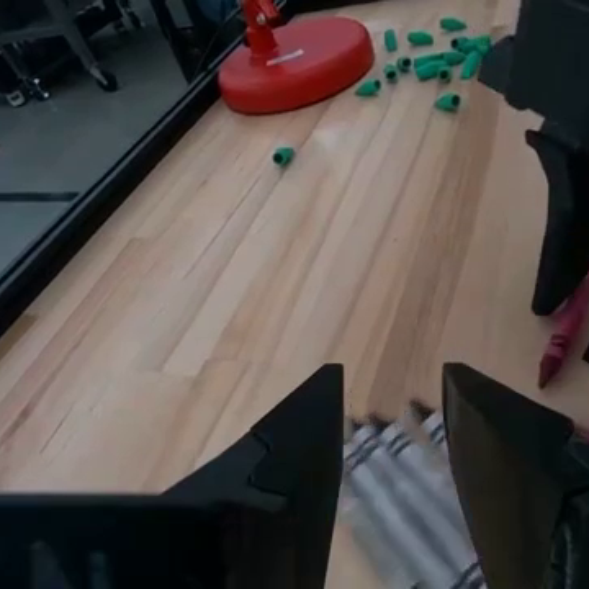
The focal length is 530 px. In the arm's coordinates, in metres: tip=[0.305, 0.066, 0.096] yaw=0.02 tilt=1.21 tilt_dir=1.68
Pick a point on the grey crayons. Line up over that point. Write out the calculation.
Grey crayons: at (391, 490)
Going straight down, the gripper lands at: (456, 581)
Offset right in the image ≈ -0.019 m
Offset up in the image ≈ 0.034 m
Image right, in the arm's axes = (cos(yaw), sin(yaw)) = (cos(0.02), sin(0.02)) = (1.000, 0.020)
Image up, in the arm's axes = (-sin(yaw), cos(yaw)) = (-0.020, 1.000)
Move = offset right × image right + offset up × image up = -0.019 × (1.000, 0.020) + 0.034 × (-0.020, 1.000) = (-0.020, 0.034) m
New position = tip + move = (0.305, 0.066) + (-0.020, 0.034) = (0.285, 0.100) m
Length of the move = √((-0.020)² + 0.034²) = 0.039 m
Lined up before moving (within 0.02 m)? 0.039 ≥ 0.02, so no
